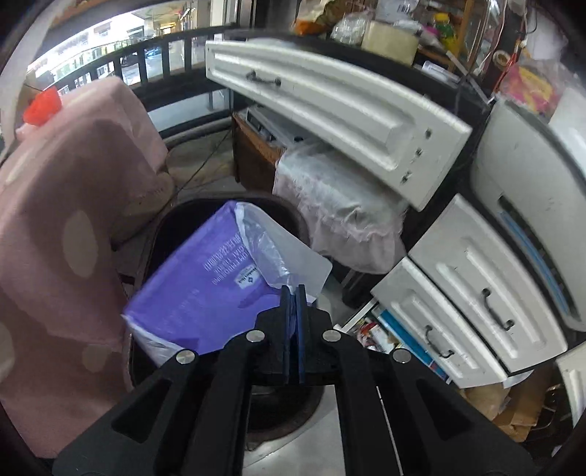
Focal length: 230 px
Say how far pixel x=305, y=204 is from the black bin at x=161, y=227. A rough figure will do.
33 cm

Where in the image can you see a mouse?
no mouse in this image

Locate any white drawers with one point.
x=473, y=286

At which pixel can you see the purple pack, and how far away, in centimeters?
x=205, y=282, 14 cm

